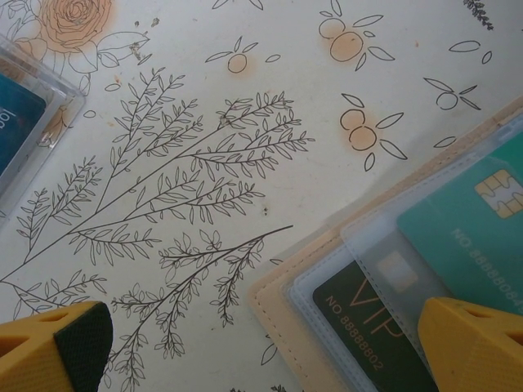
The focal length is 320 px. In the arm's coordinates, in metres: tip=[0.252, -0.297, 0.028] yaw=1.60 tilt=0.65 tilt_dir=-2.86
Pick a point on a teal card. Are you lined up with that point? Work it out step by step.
Teal card: at (466, 237)
Going straight down, the gripper lands at: (276, 304)
Offset right in the image ≈ 0.059 m
Offset up in the image ≈ 0.021 m
Image right, in the arm's axes = (cos(yaw), sin(yaw)) = (cos(1.60), sin(1.60)) = (-0.029, 1.000)
Image up, in the arm's axes = (-sin(yaw), cos(yaw)) = (-1.000, -0.029)
Move = offset right × image right + offset up × image up = 0.059 × (-0.029, 1.000) + 0.021 × (-1.000, -0.029) = (-0.023, 0.058) m
Target = tip + move = (0.252, -0.297) + (-0.023, 0.058) = (0.229, -0.239) m
Distance to move = √((-0.023)² + 0.058²) = 0.062 m
Lined up (within 0.02 m)? 0.062 ≥ 0.02, so no
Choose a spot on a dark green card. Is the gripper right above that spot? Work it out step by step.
Dark green card: at (368, 327)
Going straight down, the gripper lands at: (276, 304)
Offset right in the image ≈ 0.030 m
Offset up in the image ≈ -0.006 m
Image right, in the arm's axes = (cos(yaw), sin(yaw)) = (cos(1.60), sin(1.60)) = (-0.029, 1.000)
Image up, in the arm's axes = (-sin(yaw), cos(yaw)) = (-1.000, -0.029)
Move = offset right × image right + offset up × image up = 0.030 × (-0.029, 1.000) + (-0.006) × (-1.000, -0.029) = (0.005, 0.030) m
Target = tip + move = (0.252, -0.297) + (0.005, 0.030) = (0.257, -0.267) m
Distance to move = √(0.005² + 0.030²) = 0.030 m
Lined up (within 0.02 m)? 0.030 ≥ 0.02, so no
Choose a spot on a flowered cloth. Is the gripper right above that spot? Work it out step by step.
Flowered cloth: at (204, 164)
Going straight down, the gripper lands at: (276, 304)
Offset right in the image ≈ -0.027 m
Offset up in the image ≈ 0.053 m
Image right, in the arm's axes = (cos(yaw), sin(yaw)) = (cos(1.60), sin(1.60)) = (-0.029, 1.000)
Image up, in the arm's axes = (-sin(yaw), cos(yaw)) = (-1.000, -0.029)
Move = offset right × image right + offset up × image up = -0.027 × (-0.029, 1.000) + 0.053 × (-1.000, -0.029) = (-0.052, -0.029) m
Target = tip + move = (0.252, -0.297) + (-0.052, -0.029) = (0.200, -0.326) m
Distance to move = √((-0.052)² + (-0.029)²) = 0.060 m
Lined up (within 0.02 m)? 0.060 ≥ 0.02, so no
